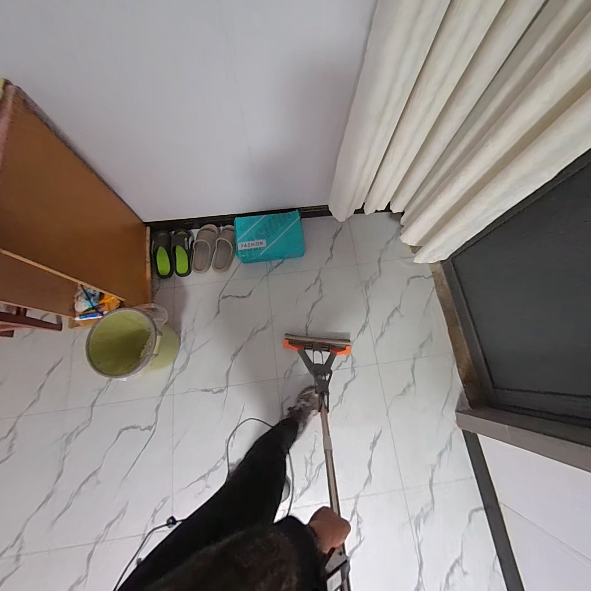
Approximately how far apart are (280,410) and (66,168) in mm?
1214

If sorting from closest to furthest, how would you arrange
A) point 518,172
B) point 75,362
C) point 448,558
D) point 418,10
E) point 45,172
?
point 418,10
point 518,172
point 45,172
point 448,558
point 75,362

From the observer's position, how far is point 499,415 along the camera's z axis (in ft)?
3.512

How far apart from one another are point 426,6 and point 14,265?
1424 mm

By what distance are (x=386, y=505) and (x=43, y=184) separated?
1697 millimetres

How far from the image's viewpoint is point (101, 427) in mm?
1095

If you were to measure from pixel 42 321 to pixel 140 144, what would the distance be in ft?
3.113

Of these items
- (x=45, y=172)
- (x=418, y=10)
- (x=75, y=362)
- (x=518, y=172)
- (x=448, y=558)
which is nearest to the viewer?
(x=418, y=10)

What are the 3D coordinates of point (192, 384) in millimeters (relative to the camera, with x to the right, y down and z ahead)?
(-476, 413, 1165)

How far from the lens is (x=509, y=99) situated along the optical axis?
565mm

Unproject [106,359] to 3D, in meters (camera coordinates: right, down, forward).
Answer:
(-0.757, 0.257, 1.007)

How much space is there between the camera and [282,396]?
1161 millimetres

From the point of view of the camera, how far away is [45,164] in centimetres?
75.5

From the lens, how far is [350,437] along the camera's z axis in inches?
44.58

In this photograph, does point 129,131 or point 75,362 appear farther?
point 75,362

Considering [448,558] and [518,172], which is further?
[448,558]

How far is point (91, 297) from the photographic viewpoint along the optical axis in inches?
43.98

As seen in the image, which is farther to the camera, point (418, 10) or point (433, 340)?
point (433, 340)

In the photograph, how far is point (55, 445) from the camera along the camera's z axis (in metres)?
1.061

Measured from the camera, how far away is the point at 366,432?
1142 millimetres

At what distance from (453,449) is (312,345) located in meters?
0.770

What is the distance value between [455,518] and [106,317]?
1646 millimetres

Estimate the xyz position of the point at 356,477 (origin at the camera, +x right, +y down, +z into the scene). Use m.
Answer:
(0.263, 0.788, 1.086)
